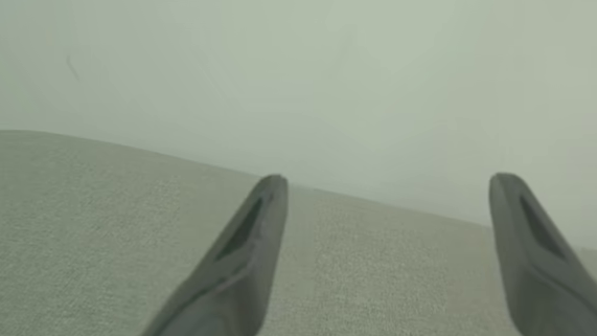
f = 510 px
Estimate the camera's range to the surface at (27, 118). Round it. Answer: 0.71 m
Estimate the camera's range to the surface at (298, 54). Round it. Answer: 0.65 m
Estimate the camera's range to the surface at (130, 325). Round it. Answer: 0.30 m
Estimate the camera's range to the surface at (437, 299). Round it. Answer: 0.36 m
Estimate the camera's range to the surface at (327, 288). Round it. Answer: 0.35 m
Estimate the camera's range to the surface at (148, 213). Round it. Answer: 0.41 m
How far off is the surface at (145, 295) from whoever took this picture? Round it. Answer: 0.32 m
